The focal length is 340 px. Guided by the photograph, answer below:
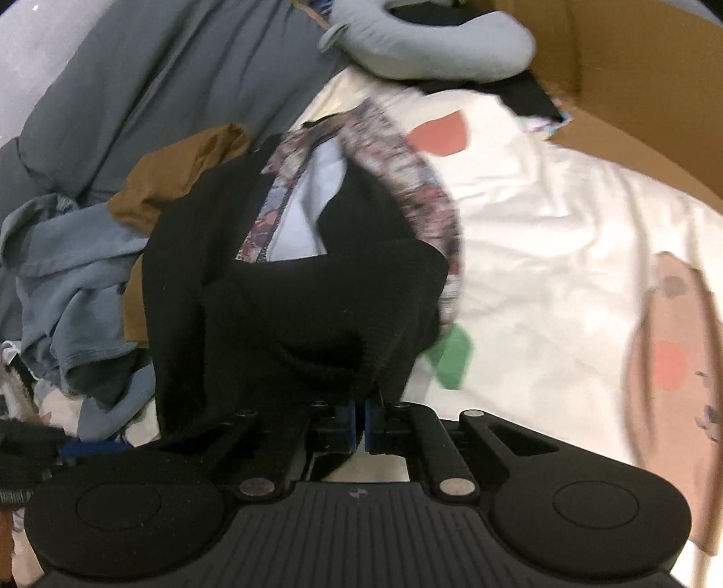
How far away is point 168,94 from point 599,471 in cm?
56.0

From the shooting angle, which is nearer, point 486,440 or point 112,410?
point 486,440

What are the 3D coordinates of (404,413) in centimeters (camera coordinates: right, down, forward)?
(1.3, 3.6, 9.9)

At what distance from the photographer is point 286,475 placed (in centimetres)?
5.9

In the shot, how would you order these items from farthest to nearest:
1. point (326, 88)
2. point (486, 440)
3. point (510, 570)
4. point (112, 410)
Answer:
point (326, 88)
point (112, 410)
point (486, 440)
point (510, 570)

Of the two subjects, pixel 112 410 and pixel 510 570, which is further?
pixel 112 410

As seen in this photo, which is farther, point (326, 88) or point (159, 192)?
point (326, 88)

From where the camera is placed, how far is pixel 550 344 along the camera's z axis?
0.723ft

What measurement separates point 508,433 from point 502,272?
0.696ft

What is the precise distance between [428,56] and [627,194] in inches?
10.84

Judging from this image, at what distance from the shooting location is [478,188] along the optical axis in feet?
1.041

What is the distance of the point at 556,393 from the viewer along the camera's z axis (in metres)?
0.200

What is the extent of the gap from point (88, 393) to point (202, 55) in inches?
18.57

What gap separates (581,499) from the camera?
45mm

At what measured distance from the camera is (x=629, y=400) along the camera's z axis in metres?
0.172

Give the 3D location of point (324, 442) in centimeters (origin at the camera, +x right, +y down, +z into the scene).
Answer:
(-1.0, 4.2, 9.0)

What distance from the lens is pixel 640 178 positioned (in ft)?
0.848

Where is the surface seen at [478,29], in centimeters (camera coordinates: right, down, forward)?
(15.1, -34.5, 32.6)

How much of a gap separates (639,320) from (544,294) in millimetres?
84

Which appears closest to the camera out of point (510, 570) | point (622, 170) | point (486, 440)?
point (510, 570)

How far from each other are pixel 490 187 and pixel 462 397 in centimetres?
20.9

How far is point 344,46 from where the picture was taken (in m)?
0.387

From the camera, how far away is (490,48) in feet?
1.054
